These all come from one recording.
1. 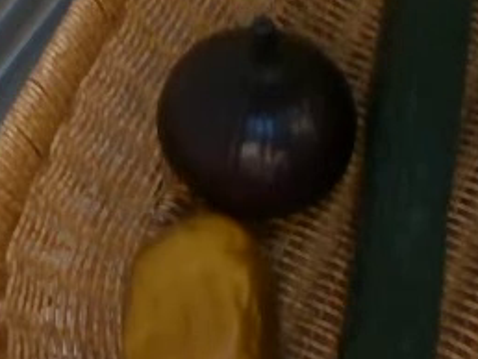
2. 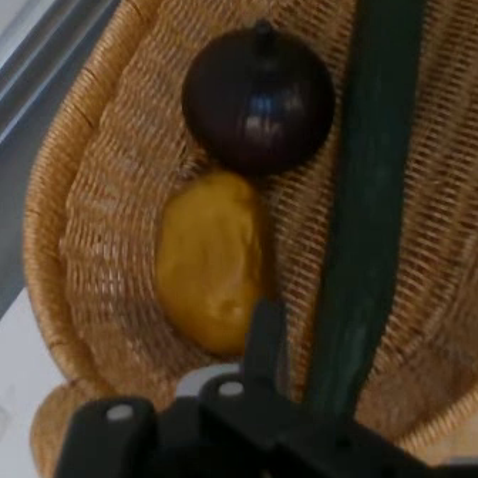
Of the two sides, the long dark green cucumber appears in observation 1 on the right.
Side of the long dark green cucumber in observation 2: right.
